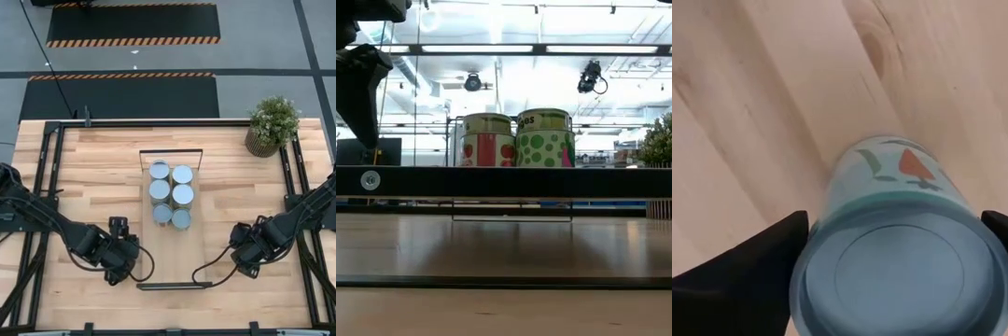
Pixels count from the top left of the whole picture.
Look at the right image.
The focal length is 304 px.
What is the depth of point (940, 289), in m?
0.09
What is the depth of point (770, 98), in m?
0.14
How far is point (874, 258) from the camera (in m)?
0.09
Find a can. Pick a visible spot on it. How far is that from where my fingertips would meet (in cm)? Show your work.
Where the fingertips would meet: pixel (899, 222), depth ~ 10.9 cm
Can: pixel (903, 271), depth ~ 8.8 cm
Forward = object depth - fingertip depth = 8.8 - 10.9 = -2.1 cm
Right of the fingertips ~ -0.1 cm
Down from the fingertips ~ 1.1 cm
Total distance = sqrt(forward**2 + right**2 + down**2) = sqrt((-2.1)**2 + (-0.1)**2 + 1.1**2) = 2.4 cm
